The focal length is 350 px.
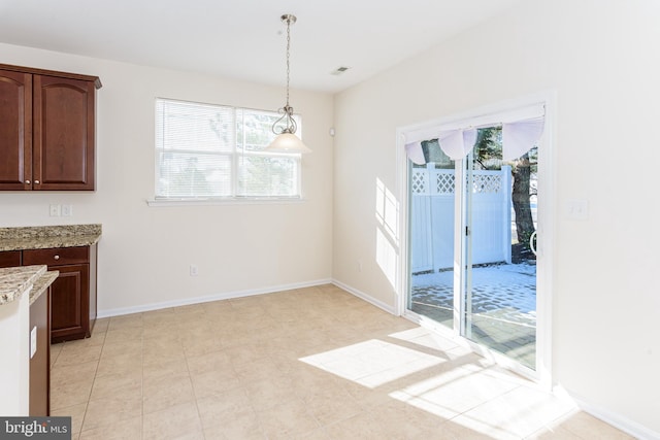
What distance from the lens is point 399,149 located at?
391cm

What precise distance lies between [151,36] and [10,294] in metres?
2.98

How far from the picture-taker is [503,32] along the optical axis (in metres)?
2.76

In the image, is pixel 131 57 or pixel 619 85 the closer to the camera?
pixel 619 85

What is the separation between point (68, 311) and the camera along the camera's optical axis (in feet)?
10.5

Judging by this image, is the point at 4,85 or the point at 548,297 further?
the point at 4,85

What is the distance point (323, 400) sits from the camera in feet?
7.80

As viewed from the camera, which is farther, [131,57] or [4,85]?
[131,57]

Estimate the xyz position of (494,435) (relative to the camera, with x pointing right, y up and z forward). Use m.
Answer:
(0.95, -1.24, 2.03)

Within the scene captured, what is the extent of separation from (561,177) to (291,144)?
6.40ft

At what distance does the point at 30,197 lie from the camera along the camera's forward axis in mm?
3543

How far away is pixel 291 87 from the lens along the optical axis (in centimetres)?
478

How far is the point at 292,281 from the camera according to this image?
5035mm

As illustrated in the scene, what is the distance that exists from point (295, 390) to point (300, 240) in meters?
2.72

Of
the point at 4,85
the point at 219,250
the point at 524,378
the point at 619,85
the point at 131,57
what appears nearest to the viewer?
the point at 619,85

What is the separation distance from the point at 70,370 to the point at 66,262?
971 mm

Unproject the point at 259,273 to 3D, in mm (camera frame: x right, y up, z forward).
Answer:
(-959, -728, 4785)

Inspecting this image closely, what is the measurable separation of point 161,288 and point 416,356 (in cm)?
303

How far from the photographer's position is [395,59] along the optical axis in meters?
3.78

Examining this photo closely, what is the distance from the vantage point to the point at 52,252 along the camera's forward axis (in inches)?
122

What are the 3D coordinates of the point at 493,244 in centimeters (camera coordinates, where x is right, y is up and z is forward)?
(142, -21, 305)

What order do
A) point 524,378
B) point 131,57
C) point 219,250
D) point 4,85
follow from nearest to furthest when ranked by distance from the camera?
point 524,378 → point 4,85 → point 131,57 → point 219,250

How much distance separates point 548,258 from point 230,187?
140 inches
